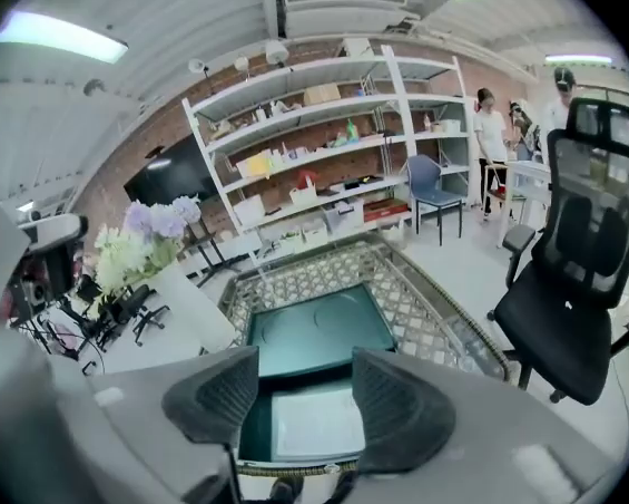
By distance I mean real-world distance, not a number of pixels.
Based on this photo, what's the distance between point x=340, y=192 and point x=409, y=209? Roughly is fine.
0.9m
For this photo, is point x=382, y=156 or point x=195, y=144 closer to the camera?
point x=195, y=144
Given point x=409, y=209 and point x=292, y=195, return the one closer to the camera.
point x=292, y=195
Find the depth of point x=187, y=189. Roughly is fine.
1.5m
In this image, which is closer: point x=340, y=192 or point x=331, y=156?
point x=340, y=192
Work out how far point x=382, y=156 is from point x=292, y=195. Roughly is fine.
1.4m
